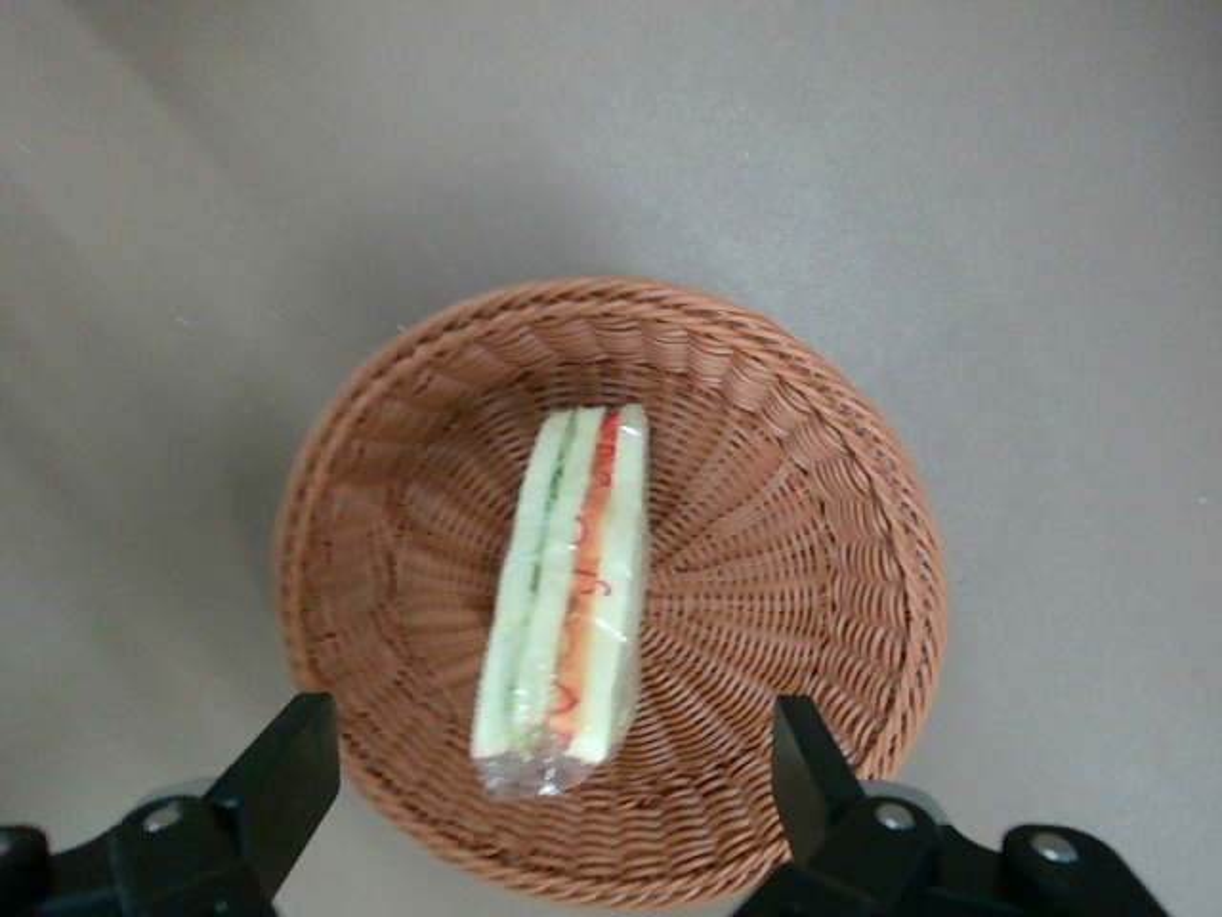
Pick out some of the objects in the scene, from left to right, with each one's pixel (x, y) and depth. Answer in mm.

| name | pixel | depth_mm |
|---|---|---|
| wrapped sandwich | [558, 684] | 260 |
| brown wicker basket | [797, 549] | 351 |

